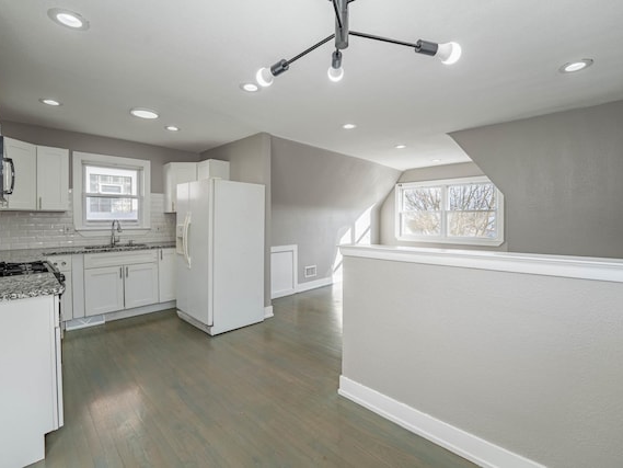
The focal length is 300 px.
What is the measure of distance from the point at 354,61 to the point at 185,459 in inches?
108

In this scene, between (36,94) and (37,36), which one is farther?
(36,94)

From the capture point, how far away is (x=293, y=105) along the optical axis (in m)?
3.02

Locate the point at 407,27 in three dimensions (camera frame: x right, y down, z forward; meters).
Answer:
(0.58, -1.24, 1.81)

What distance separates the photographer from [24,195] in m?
3.34

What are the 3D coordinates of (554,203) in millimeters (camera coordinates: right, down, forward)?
(2724, -343, 3397)

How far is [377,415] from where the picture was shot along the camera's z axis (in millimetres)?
2020

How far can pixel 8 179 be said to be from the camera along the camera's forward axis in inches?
108

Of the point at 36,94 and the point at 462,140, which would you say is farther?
the point at 462,140

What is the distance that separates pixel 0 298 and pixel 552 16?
10.8 ft

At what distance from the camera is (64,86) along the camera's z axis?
8.43 feet

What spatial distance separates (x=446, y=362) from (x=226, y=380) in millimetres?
1707

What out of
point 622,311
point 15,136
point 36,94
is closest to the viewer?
point 622,311

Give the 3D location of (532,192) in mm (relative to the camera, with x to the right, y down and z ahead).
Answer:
(2583, -486, 3538)

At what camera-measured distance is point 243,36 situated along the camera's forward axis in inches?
74.3

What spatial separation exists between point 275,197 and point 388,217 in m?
3.45

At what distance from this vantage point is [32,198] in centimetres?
342

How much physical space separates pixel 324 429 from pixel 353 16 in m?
2.48

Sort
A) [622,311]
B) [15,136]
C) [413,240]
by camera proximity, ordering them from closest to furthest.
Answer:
[622,311], [15,136], [413,240]

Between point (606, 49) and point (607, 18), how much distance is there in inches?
17.7

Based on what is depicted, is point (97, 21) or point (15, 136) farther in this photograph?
point (15, 136)

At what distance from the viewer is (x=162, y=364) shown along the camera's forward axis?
2.73 metres

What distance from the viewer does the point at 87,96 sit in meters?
2.80
